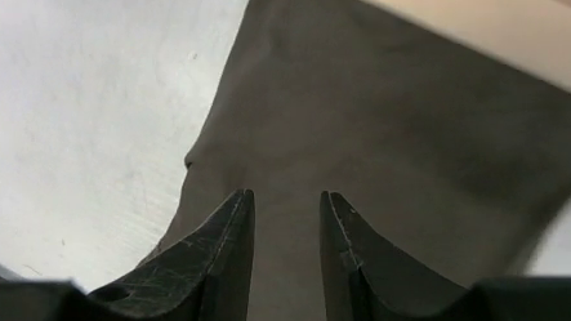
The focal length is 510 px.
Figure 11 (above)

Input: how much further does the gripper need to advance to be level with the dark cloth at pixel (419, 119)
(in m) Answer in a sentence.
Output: Along the gripper's pointing direction, the dark cloth at pixel (419, 119) lies ahead of the fingertips by 0.06 metres.
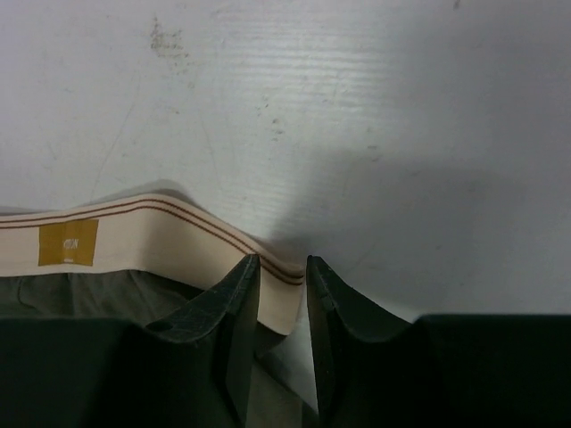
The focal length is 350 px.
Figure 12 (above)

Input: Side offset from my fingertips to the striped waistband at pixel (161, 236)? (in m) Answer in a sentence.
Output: Compared with the fingertips, the striped waistband at pixel (161, 236) sits off to the side by 0.06 metres to the left.
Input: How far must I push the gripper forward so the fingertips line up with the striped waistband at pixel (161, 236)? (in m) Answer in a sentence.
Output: In the gripper's forward direction, the gap from the tips to the striped waistband at pixel (161, 236) measures 0.02 metres.
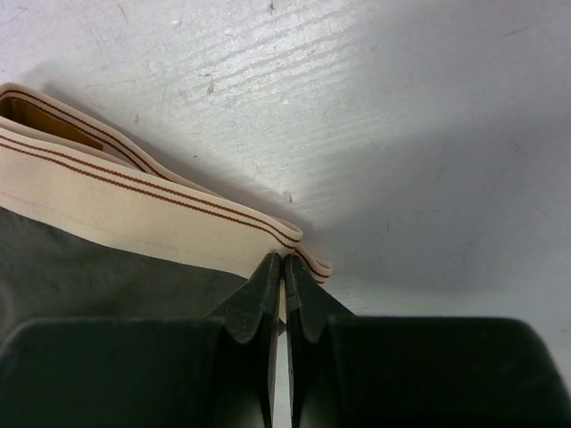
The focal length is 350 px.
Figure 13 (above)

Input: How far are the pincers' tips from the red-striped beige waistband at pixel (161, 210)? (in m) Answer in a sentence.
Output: The separation between the fingertips and the red-striped beige waistband at pixel (161, 210) measures 0.05 metres.
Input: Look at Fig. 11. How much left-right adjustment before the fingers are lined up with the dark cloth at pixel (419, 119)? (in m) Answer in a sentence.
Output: The side-to-side move that centers the gripper on the dark cloth at pixel (419, 119) is 0.06 metres to the right.
